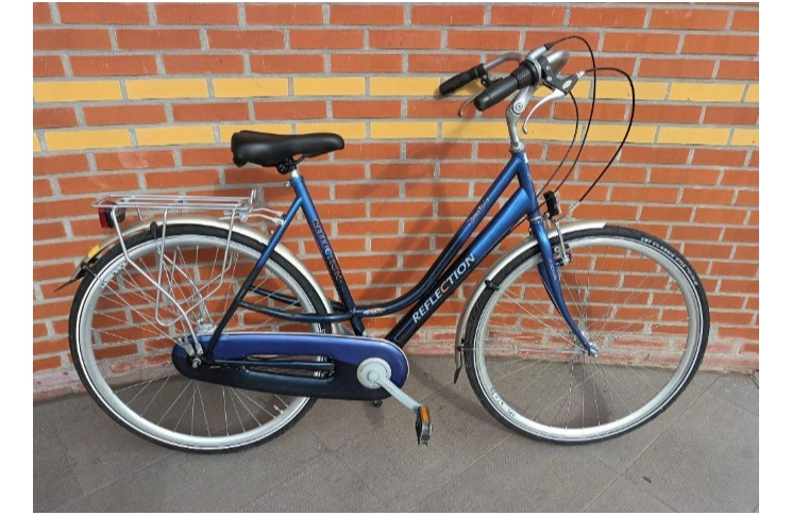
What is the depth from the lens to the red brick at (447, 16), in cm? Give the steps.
Edge pixels: (410, 15), (484, 16)
Physical size across the view ≈ 25.6 cm
Size in the image = sqrt((484 - 410)^2 + (16 - 15)^2) = 74 px
Focal length ≈ 530 px
Depth = focal length * physical size / size in the image = 530 * 25.6 / 74 = 183.4 cm
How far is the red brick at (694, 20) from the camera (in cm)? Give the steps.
Edge pixels: (651, 16), (728, 19)
Physical size across the view ≈ 26.9 cm
Size in the image = sqrt((728 - 651)^2 + (19 - 16)^2) = 77 px
Depth = focal length * physical size / size in the image = 530 * 26.9 / 77 = 185.2 cm
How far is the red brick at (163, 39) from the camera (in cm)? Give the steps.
Edge pixels: (116, 39), (199, 39)
Physical size across the view ≈ 27.8 cm
Size in the image = 199 - 116 = 83 px
Depth = focal length * physical size / size in the image = 530 * 27.8 / 83 = 177.5 cm
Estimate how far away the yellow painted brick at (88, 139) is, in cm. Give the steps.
Edge pixels: (45, 141), (130, 138)
Physical size across the view ≈ 30.4 cm
Size in the image = sqrt((130 - 45)^2 + (141 - 138)^2) = 85 px
Depth = focal length * physical size / size in the image = 530 * 30.4 / 85 = 189.6 cm
